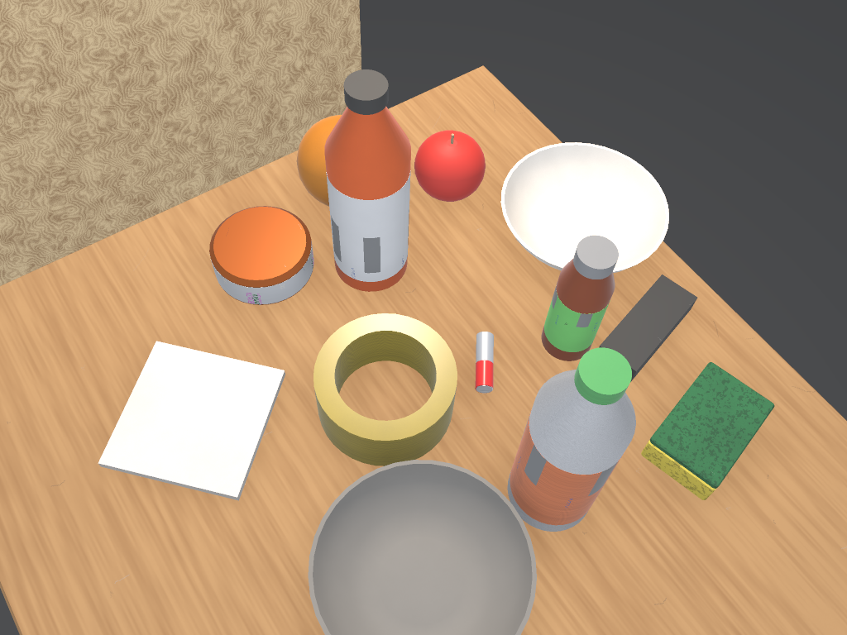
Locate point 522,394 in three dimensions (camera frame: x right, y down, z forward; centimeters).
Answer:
(7.9, 6.2, 66.8)

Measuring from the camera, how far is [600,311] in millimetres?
627

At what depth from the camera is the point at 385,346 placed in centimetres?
66.1

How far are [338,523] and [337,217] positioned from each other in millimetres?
231

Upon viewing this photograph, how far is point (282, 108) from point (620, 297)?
60.9 cm

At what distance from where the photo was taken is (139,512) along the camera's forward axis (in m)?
0.606

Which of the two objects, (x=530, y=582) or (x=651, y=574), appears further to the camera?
(x=651, y=574)

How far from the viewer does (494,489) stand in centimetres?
58.5

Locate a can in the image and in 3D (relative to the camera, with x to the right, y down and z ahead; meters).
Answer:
[262, 255], at (-0.133, -0.052, 0.689)

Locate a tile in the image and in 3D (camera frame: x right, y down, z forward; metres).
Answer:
[194, 420], at (-0.176, 0.079, 0.639)

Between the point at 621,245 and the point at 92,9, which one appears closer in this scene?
the point at 621,245

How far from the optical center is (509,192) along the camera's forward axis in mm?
738

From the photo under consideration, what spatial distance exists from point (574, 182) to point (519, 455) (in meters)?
0.312

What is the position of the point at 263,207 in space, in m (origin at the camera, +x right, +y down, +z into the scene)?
(-0.138, -0.095, 0.716)

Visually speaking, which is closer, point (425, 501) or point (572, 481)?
point (572, 481)

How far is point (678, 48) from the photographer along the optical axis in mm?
1911

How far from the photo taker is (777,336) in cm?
150.6

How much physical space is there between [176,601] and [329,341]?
0.212 m

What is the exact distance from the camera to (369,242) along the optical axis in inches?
25.85
